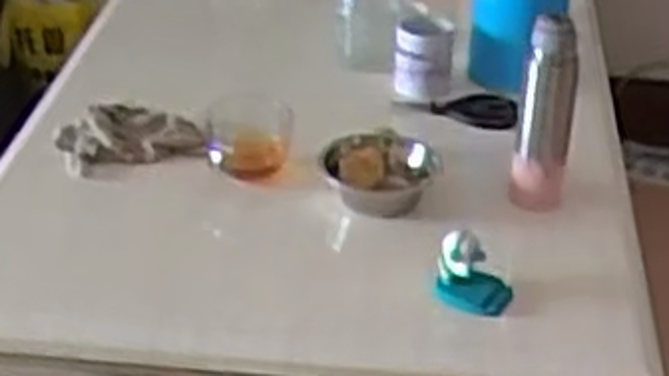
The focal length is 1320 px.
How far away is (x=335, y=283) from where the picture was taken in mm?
1464

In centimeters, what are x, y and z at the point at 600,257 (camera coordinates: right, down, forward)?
(31.9, 8.4, 158.3)

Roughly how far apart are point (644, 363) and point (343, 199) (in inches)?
15.73

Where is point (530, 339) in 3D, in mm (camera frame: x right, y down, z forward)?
(207, 159, 1392)

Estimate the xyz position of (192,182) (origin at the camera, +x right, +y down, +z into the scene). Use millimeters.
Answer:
(-170, -7, 1590)

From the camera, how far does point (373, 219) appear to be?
60.52 inches

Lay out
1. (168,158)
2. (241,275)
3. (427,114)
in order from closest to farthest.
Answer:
(241,275) → (168,158) → (427,114)

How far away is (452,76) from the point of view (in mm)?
1863

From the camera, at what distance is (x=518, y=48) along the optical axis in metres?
1.834

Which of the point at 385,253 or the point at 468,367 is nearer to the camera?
the point at 468,367

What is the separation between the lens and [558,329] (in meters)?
1.422

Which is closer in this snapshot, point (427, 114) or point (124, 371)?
point (124, 371)

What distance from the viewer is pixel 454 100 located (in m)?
1.849

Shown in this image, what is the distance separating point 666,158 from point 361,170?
1218mm

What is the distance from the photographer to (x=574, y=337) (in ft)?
4.617

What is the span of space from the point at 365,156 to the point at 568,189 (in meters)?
0.265

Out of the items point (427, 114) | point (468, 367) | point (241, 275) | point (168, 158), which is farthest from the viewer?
point (427, 114)

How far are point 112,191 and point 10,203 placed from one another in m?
0.136

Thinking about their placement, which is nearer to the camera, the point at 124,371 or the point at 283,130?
the point at 124,371

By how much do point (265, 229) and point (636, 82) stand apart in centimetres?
133.8

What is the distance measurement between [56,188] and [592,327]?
2.090 feet

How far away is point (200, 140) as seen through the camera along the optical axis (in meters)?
1.665

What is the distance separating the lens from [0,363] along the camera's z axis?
139.6 centimetres
